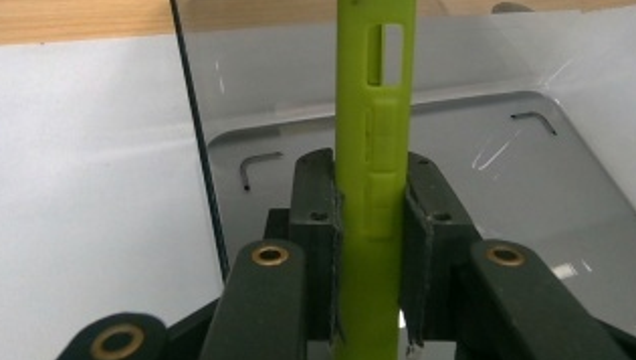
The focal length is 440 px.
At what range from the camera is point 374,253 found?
0.095 metres

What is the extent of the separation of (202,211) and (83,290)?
0.186 ft

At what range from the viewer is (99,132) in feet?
0.709

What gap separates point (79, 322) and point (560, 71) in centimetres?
31.1

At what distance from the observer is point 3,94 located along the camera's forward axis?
21.9 centimetres

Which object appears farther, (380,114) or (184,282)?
(184,282)

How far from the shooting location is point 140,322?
0.064 m

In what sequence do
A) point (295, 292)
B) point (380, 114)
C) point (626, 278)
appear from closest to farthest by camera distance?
point (295, 292) < point (380, 114) < point (626, 278)

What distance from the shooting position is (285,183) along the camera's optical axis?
21.7cm

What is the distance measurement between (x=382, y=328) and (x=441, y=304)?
21mm

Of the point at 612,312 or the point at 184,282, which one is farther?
the point at 612,312

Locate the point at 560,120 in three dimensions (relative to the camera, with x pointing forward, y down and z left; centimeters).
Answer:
(27.0, -3.7, -15.1)

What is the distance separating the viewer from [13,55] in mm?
232

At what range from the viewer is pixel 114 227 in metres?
0.192

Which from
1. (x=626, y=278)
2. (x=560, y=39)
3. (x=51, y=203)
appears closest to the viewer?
(x=51, y=203)

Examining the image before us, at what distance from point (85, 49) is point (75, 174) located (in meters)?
0.083

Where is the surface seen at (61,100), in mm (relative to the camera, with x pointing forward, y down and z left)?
(222, -41, 132)

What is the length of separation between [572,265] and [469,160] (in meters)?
0.072

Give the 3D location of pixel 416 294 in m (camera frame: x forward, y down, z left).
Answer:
(0.085, 0.022, -0.019)

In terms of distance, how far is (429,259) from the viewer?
0.080m

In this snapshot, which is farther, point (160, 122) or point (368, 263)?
point (160, 122)

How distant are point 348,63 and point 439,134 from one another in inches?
6.81

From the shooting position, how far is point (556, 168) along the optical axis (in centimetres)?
24.8
